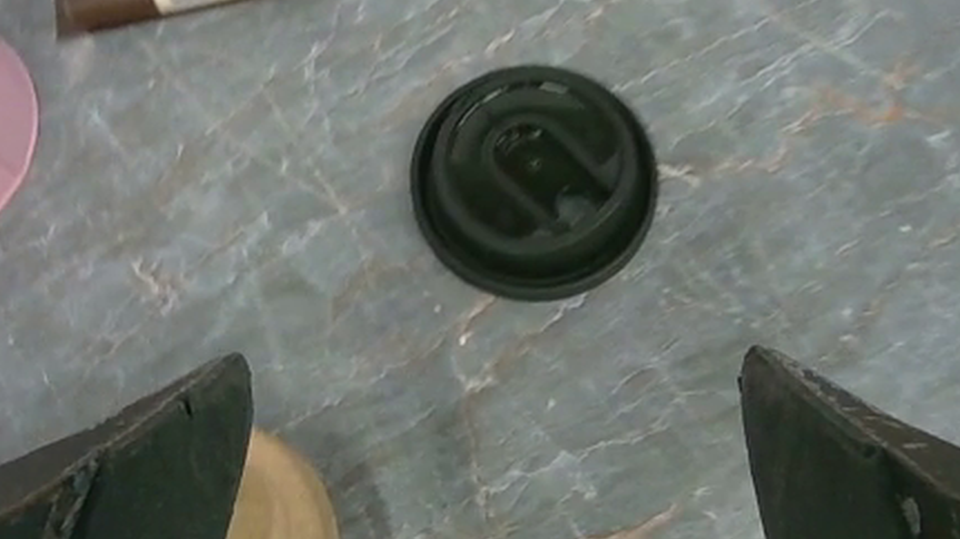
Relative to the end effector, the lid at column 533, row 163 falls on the right.
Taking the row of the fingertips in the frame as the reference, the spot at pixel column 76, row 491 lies below it.
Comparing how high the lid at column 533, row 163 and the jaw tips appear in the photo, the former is higher.
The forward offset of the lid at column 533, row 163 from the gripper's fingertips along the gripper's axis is 14.1 cm.
